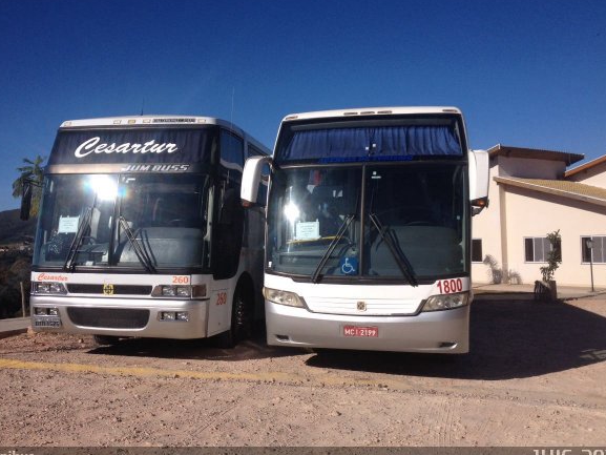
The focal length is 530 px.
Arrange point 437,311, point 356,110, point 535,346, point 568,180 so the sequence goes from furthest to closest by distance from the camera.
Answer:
point 568,180, point 535,346, point 356,110, point 437,311

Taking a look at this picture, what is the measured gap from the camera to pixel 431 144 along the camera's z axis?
6856mm

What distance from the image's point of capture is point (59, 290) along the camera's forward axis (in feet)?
23.2

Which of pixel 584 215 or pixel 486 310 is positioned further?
pixel 584 215

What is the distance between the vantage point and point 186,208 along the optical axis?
7147 mm

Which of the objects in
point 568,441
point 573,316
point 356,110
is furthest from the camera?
point 573,316

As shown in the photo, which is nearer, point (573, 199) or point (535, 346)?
point (535, 346)

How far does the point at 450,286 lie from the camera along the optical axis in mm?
6184

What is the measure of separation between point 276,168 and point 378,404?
10.8 feet

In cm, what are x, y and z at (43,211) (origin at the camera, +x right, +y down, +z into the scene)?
(-361, -22, 728)

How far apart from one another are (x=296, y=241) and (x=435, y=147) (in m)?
2.15

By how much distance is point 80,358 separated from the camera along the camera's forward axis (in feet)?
24.8

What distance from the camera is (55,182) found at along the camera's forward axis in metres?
7.42

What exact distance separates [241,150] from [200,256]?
233cm

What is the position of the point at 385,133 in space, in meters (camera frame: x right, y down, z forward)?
(1.11, -1.26, 7.09)

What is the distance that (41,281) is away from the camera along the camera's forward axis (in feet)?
23.4

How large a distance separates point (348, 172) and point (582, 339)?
6.27m

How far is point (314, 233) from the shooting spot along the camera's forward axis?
6.72 meters

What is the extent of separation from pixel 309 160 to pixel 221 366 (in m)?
3.01

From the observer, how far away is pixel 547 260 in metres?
21.9

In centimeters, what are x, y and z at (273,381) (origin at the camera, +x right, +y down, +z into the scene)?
(-35, 183, 628)

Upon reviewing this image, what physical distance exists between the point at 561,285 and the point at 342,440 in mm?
21669

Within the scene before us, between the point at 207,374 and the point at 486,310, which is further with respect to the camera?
the point at 486,310
